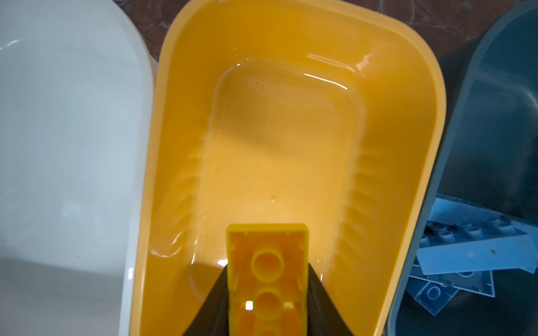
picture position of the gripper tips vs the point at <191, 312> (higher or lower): Higher.
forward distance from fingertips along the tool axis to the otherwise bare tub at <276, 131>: 10 cm.
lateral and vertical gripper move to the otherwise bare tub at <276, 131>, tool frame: Right: 1 cm, up: 4 cm.
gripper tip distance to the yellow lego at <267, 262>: 3 cm.
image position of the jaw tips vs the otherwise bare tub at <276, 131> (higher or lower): Lower.
